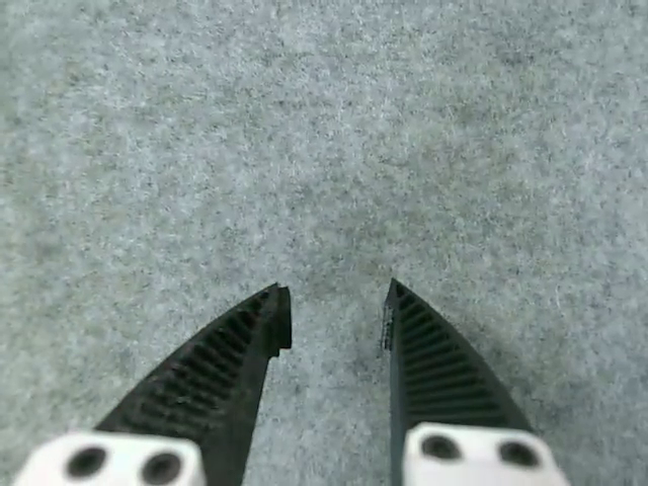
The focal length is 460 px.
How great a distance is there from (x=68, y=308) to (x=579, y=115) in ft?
0.673

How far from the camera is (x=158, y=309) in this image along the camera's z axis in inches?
6.40

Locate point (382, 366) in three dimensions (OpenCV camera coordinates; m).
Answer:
(0.023, 0.046, 0.163)

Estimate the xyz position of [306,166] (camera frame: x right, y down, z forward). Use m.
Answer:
(-0.004, -0.026, 0.171)

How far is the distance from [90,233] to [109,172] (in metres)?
0.023

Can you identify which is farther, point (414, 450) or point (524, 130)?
point (524, 130)

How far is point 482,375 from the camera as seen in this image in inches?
3.74

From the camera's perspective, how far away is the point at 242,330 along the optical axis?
115mm

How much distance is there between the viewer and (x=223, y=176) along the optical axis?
16.9 centimetres

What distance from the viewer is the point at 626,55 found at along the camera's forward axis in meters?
0.187

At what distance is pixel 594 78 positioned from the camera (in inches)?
7.28

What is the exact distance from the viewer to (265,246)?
0.547 ft

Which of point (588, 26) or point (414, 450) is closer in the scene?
point (414, 450)

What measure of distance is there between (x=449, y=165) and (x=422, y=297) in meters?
0.051

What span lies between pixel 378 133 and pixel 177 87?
7.7 cm

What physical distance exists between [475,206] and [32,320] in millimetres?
164

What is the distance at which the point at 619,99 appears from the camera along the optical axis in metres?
0.185

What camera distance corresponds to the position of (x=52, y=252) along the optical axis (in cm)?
16.4

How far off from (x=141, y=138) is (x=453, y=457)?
0.482ft

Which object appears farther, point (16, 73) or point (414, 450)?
point (16, 73)

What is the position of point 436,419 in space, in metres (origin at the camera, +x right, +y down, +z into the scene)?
(0.022, 0.034, 0.085)
